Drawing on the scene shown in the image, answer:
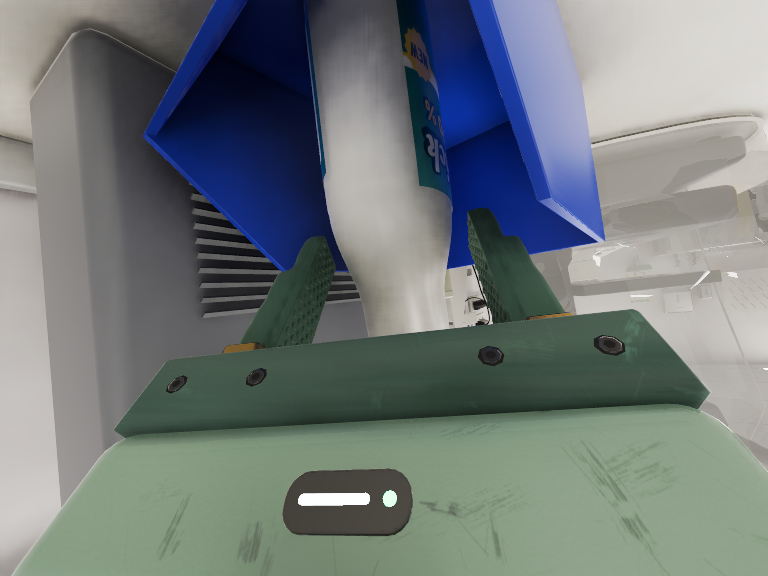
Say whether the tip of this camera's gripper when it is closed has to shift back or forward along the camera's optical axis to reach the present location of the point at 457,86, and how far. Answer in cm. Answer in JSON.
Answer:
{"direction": "forward", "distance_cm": 5.5}

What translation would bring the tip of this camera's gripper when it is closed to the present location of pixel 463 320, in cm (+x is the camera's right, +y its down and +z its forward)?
(14.7, 8.6, 42.9)

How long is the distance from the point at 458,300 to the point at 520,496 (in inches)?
21.71

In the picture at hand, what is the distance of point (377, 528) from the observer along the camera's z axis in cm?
4.0

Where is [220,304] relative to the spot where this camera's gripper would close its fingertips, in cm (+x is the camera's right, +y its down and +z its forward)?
(-9.8, 3.3, 1.8)

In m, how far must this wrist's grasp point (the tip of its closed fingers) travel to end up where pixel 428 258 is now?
0.036

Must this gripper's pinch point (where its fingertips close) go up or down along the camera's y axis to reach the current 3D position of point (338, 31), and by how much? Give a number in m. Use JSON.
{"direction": "up", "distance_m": 0.070}

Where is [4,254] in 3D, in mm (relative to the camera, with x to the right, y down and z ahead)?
(-260, -23, 206)

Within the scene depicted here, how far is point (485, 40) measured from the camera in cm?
6.4

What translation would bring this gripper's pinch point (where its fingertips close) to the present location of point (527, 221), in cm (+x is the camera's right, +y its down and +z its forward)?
(11.3, -3.2, 10.0)

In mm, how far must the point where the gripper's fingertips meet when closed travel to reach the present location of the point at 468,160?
177

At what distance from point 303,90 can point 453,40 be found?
9.4 centimetres

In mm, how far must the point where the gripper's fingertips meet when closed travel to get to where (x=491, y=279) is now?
63

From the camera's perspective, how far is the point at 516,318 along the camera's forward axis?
8.2 cm

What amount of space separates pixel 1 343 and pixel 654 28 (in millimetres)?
461

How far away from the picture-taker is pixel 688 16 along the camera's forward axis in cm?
17.6

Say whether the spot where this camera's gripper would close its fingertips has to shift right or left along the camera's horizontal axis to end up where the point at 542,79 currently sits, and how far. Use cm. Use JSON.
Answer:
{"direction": "right", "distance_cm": 4.3}

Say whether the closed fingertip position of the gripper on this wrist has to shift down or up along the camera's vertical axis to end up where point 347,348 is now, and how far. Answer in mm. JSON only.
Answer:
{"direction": "down", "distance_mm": 37}

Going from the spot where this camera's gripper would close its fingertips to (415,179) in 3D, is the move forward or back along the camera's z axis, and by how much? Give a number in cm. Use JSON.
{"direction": "back", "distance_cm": 4.3}

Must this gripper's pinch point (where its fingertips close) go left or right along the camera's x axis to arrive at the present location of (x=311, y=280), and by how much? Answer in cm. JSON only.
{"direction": "left", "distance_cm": 3.7}
